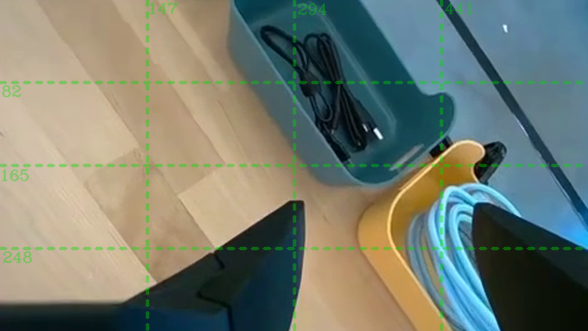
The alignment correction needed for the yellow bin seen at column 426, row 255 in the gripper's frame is 0.046 metres right and 0.138 metres down.
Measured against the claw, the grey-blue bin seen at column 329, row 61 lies left.
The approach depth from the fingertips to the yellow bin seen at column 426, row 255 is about 0.182 metres.
